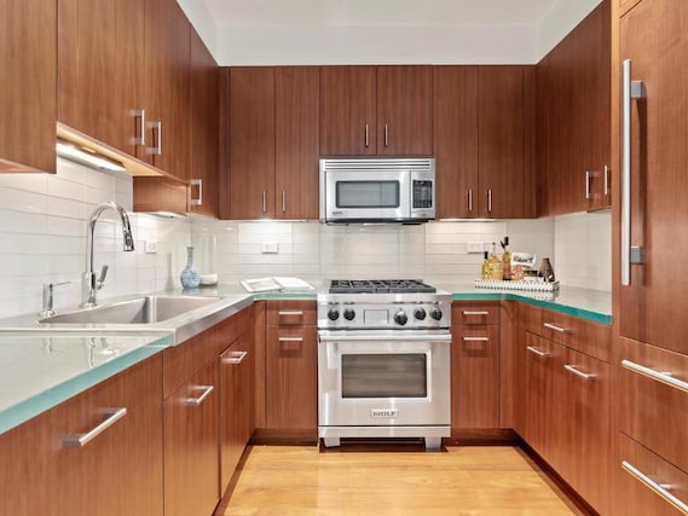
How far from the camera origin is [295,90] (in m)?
3.12

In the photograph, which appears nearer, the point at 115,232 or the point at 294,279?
the point at 115,232

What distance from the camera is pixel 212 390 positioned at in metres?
1.90

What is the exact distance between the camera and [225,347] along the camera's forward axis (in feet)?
6.91

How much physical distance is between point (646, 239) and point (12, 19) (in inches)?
66.6

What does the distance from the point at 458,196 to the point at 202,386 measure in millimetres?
2048

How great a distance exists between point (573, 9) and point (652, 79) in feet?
5.66

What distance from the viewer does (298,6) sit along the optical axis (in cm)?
295

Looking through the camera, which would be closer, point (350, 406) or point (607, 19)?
point (607, 19)

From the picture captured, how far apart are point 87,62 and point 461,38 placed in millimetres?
2471

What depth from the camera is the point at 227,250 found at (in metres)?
3.41

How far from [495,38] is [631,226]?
220 centimetres

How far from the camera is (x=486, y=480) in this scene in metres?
2.43

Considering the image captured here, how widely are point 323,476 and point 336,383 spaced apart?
494mm

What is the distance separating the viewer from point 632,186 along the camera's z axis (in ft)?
4.72

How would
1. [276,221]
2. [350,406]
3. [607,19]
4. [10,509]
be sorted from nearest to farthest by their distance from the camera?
[10,509]
[607,19]
[350,406]
[276,221]

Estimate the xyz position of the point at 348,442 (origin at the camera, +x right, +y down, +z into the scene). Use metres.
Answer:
(0.03, 1.08, 2.86)

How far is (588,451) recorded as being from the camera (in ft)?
6.55

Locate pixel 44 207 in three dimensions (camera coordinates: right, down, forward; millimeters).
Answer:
(-1085, -184, 1765)

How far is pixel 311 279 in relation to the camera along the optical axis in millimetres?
3388

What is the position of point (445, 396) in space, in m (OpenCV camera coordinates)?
(0.57, 0.78, 2.77)

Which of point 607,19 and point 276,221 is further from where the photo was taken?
point 276,221

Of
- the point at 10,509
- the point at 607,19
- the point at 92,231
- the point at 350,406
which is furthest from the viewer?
the point at 350,406
